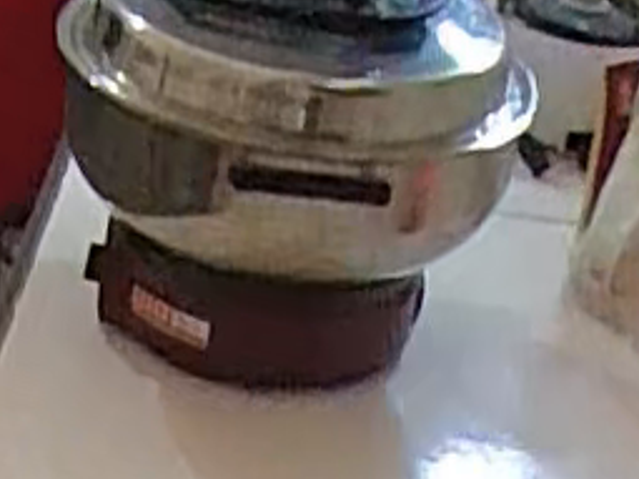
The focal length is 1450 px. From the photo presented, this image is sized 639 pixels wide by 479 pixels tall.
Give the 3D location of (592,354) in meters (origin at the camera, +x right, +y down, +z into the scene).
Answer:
(0.220, 0.093, 1.197)

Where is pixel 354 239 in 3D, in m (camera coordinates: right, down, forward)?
(0.023, 0.000, 0.942)

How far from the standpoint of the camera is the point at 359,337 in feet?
3.394

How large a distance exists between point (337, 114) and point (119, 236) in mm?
212

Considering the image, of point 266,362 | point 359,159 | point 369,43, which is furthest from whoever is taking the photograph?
point 266,362

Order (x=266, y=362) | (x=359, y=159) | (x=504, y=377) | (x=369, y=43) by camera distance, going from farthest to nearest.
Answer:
1. (x=504, y=377)
2. (x=266, y=362)
3. (x=369, y=43)
4. (x=359, y=159)

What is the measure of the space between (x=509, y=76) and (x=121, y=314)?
34.9cm

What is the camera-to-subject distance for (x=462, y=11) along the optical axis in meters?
0.975

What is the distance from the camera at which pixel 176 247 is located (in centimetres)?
100.2

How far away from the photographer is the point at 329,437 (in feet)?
3.331

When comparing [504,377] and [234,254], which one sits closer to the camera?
[234,254]

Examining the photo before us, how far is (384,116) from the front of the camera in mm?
908

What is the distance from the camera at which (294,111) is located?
34.22 inches

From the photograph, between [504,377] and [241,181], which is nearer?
[241,181]

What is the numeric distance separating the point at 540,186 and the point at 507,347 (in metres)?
0.242

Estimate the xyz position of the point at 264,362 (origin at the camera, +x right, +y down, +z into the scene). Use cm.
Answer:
(-4.1, 9.2, 108.4)

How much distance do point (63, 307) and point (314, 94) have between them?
330 millimetres

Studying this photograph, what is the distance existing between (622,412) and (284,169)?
0.509m

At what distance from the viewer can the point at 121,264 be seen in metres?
1.073

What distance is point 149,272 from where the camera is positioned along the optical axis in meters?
1.051

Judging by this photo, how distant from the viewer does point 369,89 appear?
893 millimetres

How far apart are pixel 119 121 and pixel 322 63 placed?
14.2 centimetres

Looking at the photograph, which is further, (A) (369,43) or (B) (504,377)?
(B) (504,377)
